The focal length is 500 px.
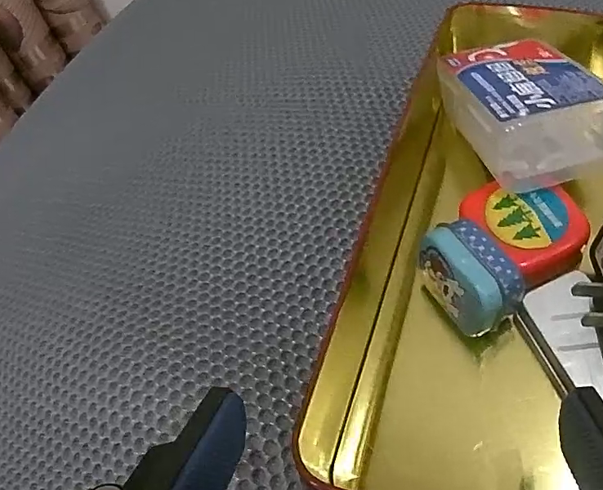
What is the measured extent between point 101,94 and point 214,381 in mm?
276

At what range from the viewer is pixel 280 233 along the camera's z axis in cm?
23.2

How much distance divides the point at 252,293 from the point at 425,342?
0.078 meters

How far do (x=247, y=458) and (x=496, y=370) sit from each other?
97mm

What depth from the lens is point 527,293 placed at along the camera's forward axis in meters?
0.158

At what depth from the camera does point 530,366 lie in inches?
6.33

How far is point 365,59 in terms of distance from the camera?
0.299 metres

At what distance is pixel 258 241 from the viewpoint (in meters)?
0.233

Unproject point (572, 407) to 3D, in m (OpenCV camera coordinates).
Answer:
(0.055, 0.034, 0.089)

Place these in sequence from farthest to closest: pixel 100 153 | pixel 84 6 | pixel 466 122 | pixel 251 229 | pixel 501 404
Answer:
pixel 84 6 → pixel 100 153 → pixel 251 229 → pixel 466 122 → pixel 501 404

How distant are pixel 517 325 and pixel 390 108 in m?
0.144

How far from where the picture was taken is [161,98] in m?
0.335

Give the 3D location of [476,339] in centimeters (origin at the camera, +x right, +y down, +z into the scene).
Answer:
(6.3, 3.5, 17.3)

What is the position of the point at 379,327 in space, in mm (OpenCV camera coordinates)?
(27, 29, 174)

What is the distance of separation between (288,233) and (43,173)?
0.212 m

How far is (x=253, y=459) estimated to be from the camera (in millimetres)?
174

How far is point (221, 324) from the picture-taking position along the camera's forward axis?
0.693 ft

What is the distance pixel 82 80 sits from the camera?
1.309ft

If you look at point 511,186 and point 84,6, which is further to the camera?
point 84,6

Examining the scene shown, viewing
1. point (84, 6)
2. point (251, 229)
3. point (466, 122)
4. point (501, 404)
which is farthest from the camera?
point (84, 6)

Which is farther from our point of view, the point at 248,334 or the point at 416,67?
the point at 416,67

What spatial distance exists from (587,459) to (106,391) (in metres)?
0.194

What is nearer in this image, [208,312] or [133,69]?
[208,312]
